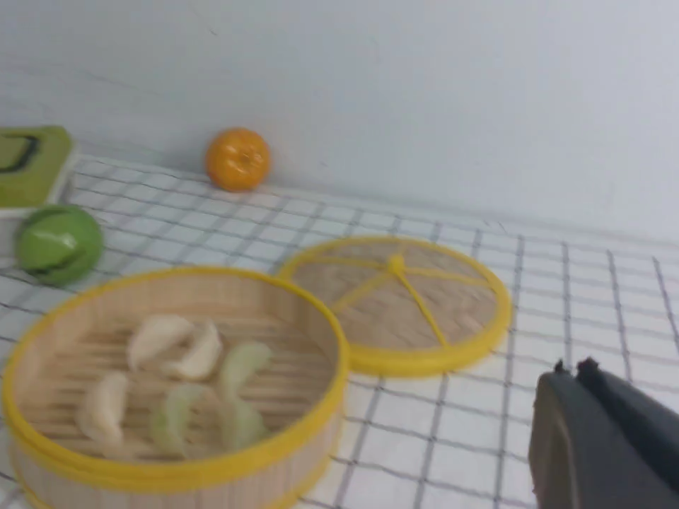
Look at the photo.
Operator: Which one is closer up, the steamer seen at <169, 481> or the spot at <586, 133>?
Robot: the steamer seen at <169, 481>
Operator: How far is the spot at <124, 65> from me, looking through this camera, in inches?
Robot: 31.4 in
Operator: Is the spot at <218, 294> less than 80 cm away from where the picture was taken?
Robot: yep
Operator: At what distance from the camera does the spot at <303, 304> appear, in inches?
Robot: 19.8 in
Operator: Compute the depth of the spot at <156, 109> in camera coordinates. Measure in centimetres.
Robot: 81.6 cm
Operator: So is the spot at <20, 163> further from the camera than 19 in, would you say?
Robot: yep
